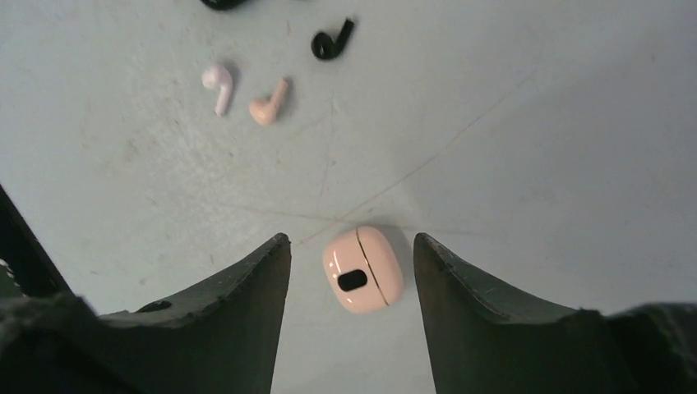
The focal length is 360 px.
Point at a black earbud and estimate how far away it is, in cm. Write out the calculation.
Position in the image: (327, 49)
Edge pixels: (312, 52), (350, 34)
Size in the image = √((350 - 312)² + (52 - 34)²) = 42 px
Real size ≈ 2.6 cm
Distance from the camera = focal length · real size / size in the image = 360 · 2.6 / 42 = 22.3 cm
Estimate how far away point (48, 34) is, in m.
0.238
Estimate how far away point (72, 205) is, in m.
0.256
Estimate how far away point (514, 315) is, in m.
0.065
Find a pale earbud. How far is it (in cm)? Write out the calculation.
Position in the image: (216, 78)
Edge pixels: (211, 67), (227, 105)
Size in the image = √((227 - 211)² + (105 - 67)²) = 41 px
Real size ≈ 2.5 cm
Distance from the camera = focal length · real size / size in the image = 360 · 2.5 / 41 = 22.0 cm
